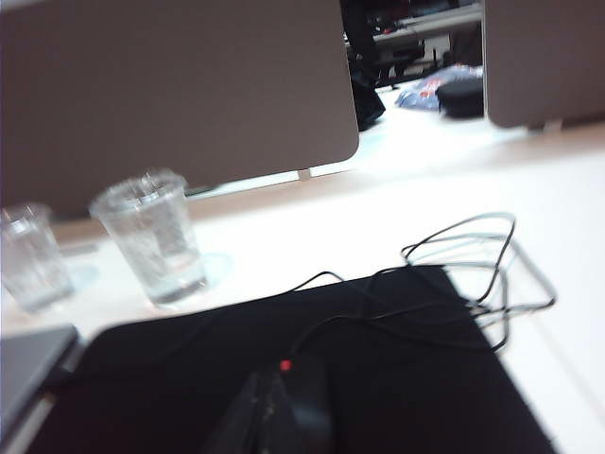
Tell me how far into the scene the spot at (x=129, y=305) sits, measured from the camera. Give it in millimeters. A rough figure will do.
~484 mm

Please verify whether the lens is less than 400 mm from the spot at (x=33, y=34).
No

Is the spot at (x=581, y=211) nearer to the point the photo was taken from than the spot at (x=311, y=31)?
Yes

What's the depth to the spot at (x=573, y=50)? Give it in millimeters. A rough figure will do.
~608 mm

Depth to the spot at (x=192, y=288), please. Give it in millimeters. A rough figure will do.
~467 mm

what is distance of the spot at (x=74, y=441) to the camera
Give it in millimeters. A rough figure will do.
~319 mm

